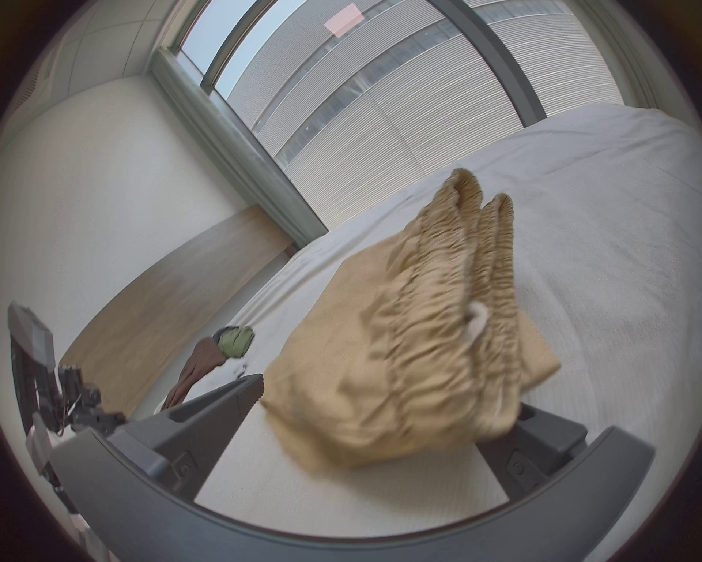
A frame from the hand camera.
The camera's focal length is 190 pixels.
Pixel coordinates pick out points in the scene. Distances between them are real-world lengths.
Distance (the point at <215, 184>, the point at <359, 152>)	39 in
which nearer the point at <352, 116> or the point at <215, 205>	the point at <352, 116>
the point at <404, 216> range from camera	17 in
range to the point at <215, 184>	42 in
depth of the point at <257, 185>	43 in
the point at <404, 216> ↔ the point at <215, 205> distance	48 in
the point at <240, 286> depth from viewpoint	38 in
